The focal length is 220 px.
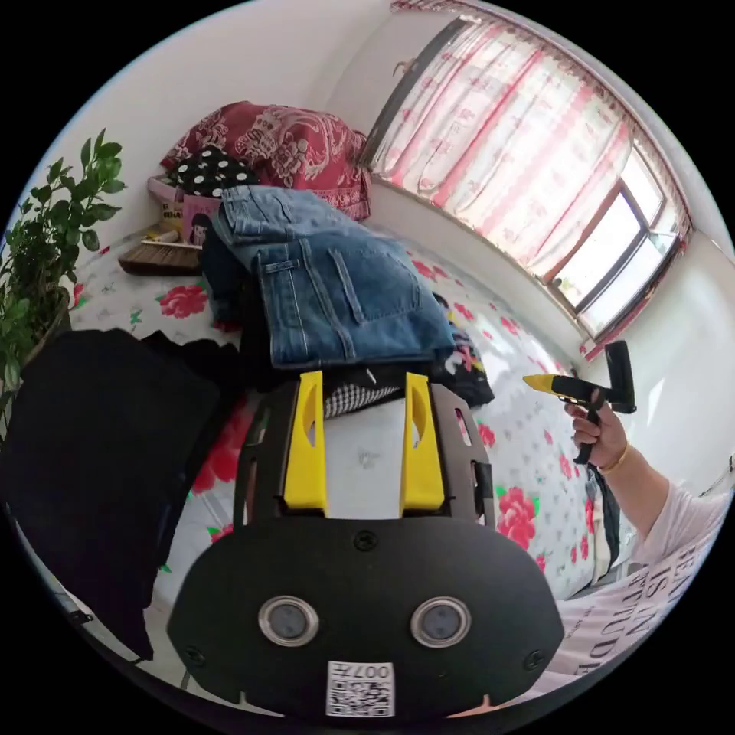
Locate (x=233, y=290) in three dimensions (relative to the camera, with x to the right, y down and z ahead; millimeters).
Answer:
(-288, -175, 386)

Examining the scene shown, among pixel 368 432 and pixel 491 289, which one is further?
pixel 491 289

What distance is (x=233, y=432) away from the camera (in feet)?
1.173

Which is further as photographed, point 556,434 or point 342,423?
point 556,434

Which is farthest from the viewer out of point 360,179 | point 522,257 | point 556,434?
point 522,257

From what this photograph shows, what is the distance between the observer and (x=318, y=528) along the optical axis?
0.158 ft

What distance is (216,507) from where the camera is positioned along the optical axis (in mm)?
267

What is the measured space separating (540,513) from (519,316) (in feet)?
6.312

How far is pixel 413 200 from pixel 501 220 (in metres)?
0.769

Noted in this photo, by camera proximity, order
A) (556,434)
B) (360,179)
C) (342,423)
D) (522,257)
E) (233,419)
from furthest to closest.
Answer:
(522,257) → (360,179) → (556,434) → (342,423) → (233,419)

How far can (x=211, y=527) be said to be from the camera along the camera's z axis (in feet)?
0.799

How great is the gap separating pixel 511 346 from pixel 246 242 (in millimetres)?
1521

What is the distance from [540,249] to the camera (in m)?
1.400

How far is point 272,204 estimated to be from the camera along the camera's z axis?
39.7 cm

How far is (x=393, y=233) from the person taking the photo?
5.321 ft

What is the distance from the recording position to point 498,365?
3.295 feet

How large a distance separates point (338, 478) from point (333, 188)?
146.4cm

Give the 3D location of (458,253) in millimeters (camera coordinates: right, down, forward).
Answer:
(781, -1053, 1646)

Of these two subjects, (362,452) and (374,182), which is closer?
(362,452)

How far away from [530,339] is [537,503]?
1629 millimetres

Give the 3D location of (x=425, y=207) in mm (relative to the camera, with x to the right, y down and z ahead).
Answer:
(457, -1357, 1436)

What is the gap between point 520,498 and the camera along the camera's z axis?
0.533 m

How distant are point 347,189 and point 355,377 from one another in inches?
58.75
